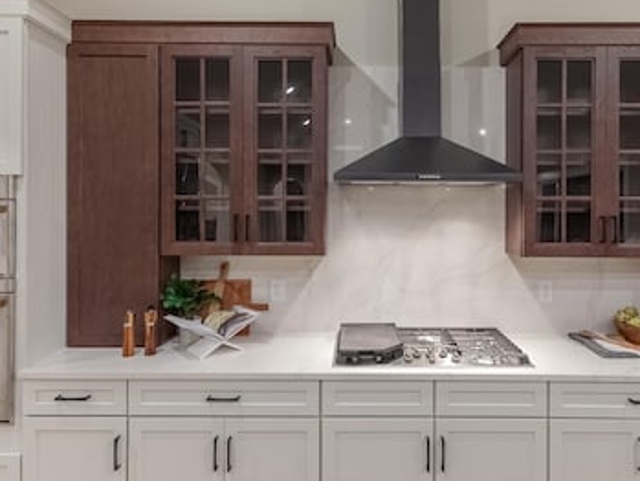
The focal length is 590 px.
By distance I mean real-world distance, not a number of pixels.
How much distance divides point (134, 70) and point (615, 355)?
2.66m

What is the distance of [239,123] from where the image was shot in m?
2.86

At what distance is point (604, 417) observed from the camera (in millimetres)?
2524

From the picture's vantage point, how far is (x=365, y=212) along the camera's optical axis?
10.6 feet

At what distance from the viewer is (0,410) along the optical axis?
8.68ft

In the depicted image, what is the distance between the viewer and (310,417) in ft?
8.51

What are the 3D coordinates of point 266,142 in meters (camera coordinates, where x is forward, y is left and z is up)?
(2.89, 0.26, 0.49)

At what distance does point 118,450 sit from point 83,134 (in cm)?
147

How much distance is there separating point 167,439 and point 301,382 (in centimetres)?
63

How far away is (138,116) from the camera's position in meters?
2.89

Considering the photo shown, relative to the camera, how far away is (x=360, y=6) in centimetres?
316

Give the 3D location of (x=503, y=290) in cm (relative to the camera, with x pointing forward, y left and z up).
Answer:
(322, -101, -27)

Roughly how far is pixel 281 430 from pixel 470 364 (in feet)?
2.86

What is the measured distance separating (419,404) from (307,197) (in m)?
1.09

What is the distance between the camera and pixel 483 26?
10.3 feet

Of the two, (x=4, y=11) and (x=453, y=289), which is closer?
(x=4, y=11)

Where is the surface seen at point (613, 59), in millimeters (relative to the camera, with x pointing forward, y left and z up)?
(2732, -1417, 872)

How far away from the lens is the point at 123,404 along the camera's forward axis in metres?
2.62

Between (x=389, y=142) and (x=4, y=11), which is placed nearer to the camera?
(x=4, y=11)

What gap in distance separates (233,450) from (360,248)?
1225mm

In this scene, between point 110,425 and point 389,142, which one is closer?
point 110,425
